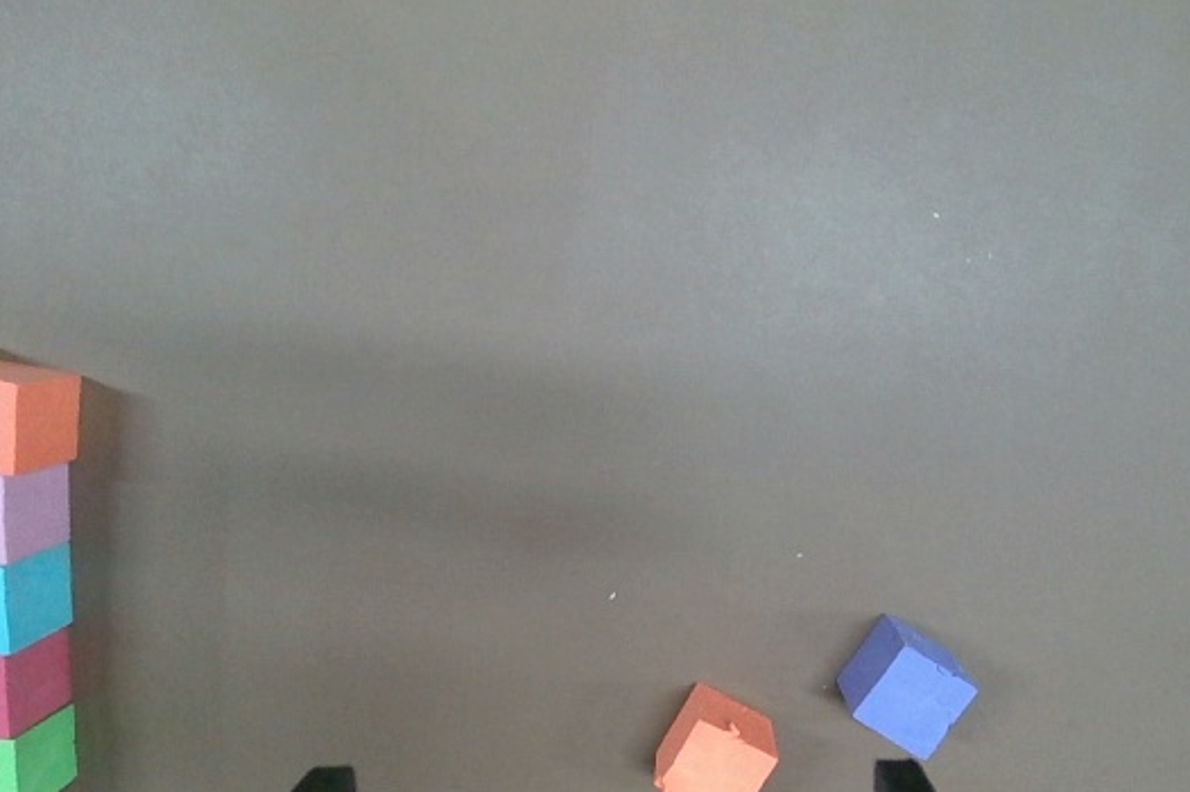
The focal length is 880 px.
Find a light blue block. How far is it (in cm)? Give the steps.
Pixel: (10, 607)
Opposite edges: (10, 564), (10, 652)
Size in pixels = 652 - 564 = 88 px
Actual size ≈ 5.8 cm
Distance from the camera = focal length · actual size / size in pixels = 880 · 5.8 / 88 = 58.0 cm
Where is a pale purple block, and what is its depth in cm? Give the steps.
Pixel: (5, 519)
Opposite edges: (9, 478), (9, 562)
Size in pixels = 562 - 478 = 84 px
Actual size ≈ 5.4 cm
Distance from the camera = focal length · actual size / size in pixels = 880 · 5.4 / 84 = 56.6 cm
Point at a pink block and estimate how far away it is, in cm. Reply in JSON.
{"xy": [1, 693], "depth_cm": 56.3}
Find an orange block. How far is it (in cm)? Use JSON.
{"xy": [720, 745], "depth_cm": 56.1}
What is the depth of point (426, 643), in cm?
61.3
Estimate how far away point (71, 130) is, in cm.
55.4
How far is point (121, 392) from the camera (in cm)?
58.5
